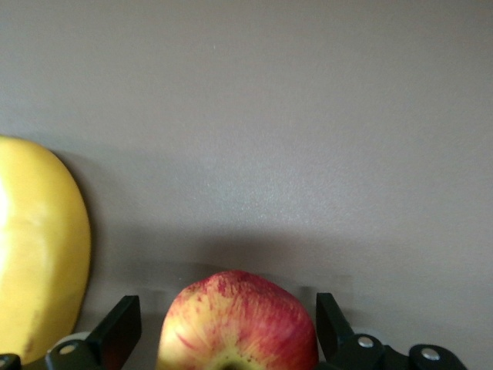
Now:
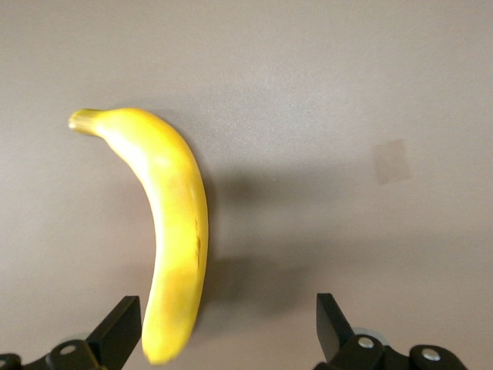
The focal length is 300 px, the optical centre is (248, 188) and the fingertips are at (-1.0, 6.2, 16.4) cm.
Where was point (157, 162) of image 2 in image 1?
[20, 215]
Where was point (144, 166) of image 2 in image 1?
[4, 216]
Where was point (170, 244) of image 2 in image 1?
out of view
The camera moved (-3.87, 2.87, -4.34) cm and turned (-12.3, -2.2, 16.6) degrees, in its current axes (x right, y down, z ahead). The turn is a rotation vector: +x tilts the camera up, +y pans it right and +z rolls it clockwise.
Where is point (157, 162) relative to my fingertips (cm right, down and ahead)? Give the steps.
In image 1: (20, 215)
Lens distortion: small
Without the rotation = (20, 215) rotated by (12.3, 2.2, -16.6) degrees = (49, 211)
Disparity in x = 49 - 157 = -108 px
Pixels from centre = 49 - 248 = -199 px
Depth = (focal length × move right - pixels from centre × move ahead) / disparity = (300 × (-3.87) - (-199) × (-4.34)) / (-108) = (-1161 - 863.66) / (-108) = -2024.66 / (-108) = 18.7 cm
Right of the camera = (x - centre x) × depth / focal length = (157 - 248) × 18.7 / 300 = -5.7 cm
Down from the camera = (y - centre y) × depth / focal length = (162 - 188) × 18.7 / 300 = -1.6 cm
From the fingertips = (right, down, depth) - fingertips = (-5.7, -1.6, 18.7) - (-1.0, 6.2, 16.4) = (-4.7, -7.8, 2.3) cm
Between the fingers? no
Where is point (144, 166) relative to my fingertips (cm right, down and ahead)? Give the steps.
In image 1: (4, 216)
Lens distortion: small
Without the rotation = (4, 216) rotated by (12.3, 2.2, -16.6) degrees = (35, 216)
Disparity in x = 35 - 144 = -109 px
Pixels from centre = 35 - 248 = -213 px
Depth = (focal length × move right - pixels from centre × move ahead) / disparity = (300 × (-3.87) - (-213) × (-4.34)) / (-109) = (-1161 - 924.42) / (-109) = -2085.42 / (-109) = 19.1 cm
Right of the camera = (x - centre x) × depth / focal length = (144 - 248) × 19.1 / 300 = -6.6 cm
Down from the camera = (y - centre y) × depth / focal length = (166 - 188) × 19.1 / 300 = -1.4 cm
From the fingertips = (right, down, depth) - fingertips = (-6.6, -1.4, 19.1) - (-1.0, 6.2, 16.4) = (-5.6, -7.6, 2.7) cm
Between the fingers? no
